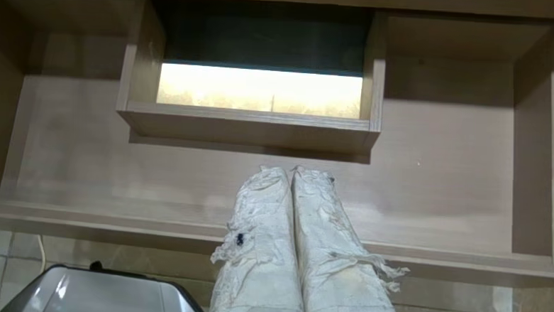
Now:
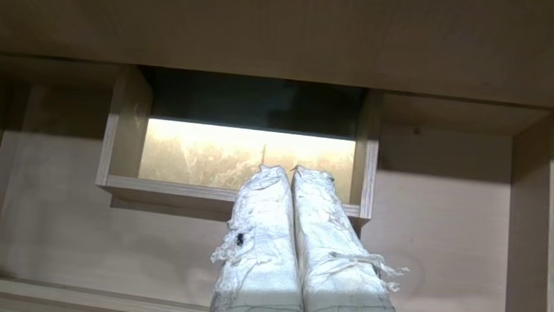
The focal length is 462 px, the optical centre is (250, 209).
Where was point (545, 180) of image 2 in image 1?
[546, 93]
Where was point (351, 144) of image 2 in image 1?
[358, 79]
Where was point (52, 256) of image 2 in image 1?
[74, 190]
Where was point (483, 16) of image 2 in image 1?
out of view
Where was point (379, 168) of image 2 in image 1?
[386, 96]
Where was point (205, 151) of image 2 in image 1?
[218, 89]
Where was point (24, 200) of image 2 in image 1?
[45, 139]
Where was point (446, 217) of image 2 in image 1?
[452, 140]
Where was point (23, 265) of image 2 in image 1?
[45, 200]
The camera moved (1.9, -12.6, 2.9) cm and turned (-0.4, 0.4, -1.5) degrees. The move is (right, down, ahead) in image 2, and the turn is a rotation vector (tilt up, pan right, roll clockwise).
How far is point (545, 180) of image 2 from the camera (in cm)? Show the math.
In image 1: (546, 93)
Lens distortion: small
Corrected for the turn = (546, 93) rotated by (0.4, -0.4, 1.5) degrees = (545, 98)
Shift in y = 98 - 180 = -82 px
Pixels from centre = 98 - 209 = -111 px
Depth = (focal length * move down - pixels from centre * move ahead) / shift = (462 * (-12.6) - (-111) * 2.9) / (-82) = (-5821.2 - (-321.9)) / (-82) = -5499.3 / (-82) = 67.1 cm
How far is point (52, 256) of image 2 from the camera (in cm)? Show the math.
In image 1: (74, 190)
Lens distortion: small
Corrected for the turn = (74, 190) rotated by (0.4, -0.4, 1.5) degrees = (71, 182)
Shift in y = 182 - 256 = -74 px
Pixels from centre = 182 - 209 = -27 px
Depth = (focal length * move down - pixels from centre * move ahead) / shift = (462 * (-12.6) - (-27) * 2.9) / (-74) = (-5821.2 - (-78.3)) / (-74) = -5742.9 / (-74) = 77.6 cm
